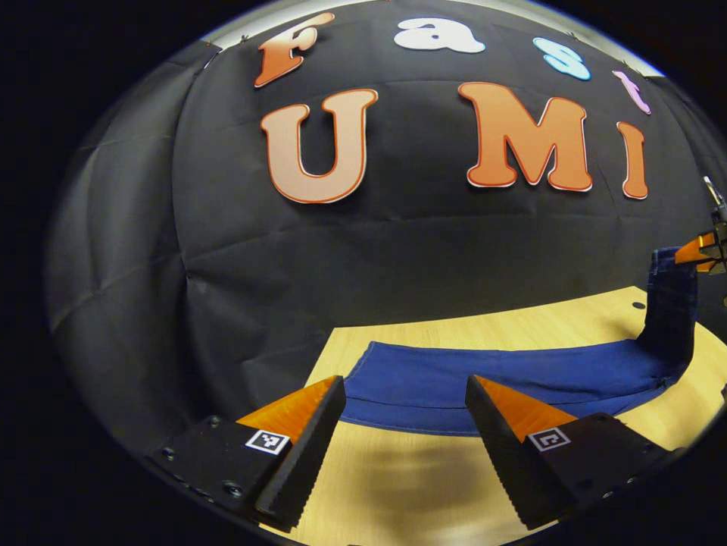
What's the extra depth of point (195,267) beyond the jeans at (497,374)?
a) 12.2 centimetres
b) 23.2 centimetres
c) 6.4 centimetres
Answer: b
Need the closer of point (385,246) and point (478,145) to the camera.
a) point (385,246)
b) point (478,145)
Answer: b
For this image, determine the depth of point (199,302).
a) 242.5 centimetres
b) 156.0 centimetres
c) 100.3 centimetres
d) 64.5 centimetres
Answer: d
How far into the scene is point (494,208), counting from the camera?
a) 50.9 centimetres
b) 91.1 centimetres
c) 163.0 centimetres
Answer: a
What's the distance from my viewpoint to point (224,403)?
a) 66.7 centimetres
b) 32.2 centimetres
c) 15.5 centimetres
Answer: a
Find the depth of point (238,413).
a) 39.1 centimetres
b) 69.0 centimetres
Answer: b
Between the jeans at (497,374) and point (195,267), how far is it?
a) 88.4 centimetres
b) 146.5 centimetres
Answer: a
